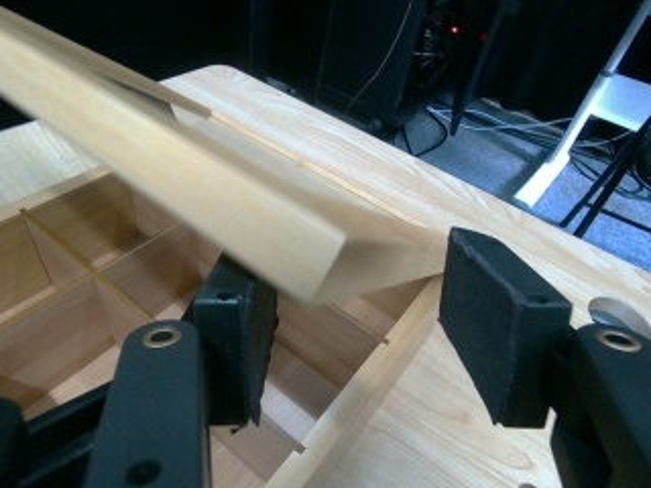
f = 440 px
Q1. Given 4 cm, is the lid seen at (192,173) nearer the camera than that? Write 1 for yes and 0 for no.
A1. 0

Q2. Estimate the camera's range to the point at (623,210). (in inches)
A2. The depth is 61.8 in.

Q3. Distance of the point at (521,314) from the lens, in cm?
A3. The point at (521,314) sits about 7.1 cm away.

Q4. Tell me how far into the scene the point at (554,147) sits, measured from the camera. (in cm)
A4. 180.5 cm.

